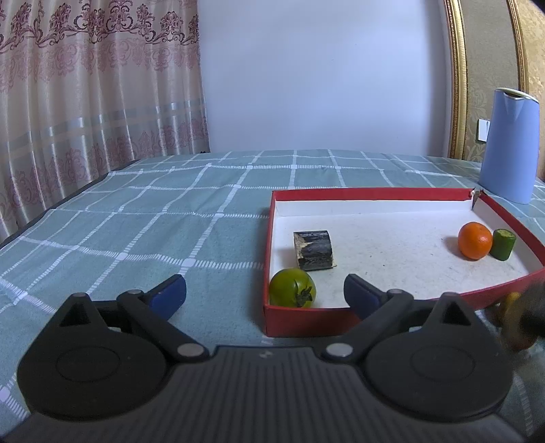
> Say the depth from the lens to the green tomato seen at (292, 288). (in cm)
About 16.2cm
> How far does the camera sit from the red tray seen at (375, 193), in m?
About 0.304m
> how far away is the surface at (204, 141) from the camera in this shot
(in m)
About 1.347m
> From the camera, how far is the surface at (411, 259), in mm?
About 221mm
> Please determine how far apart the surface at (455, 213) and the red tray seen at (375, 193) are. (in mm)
About 136mm
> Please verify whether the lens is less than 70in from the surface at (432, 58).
Yes
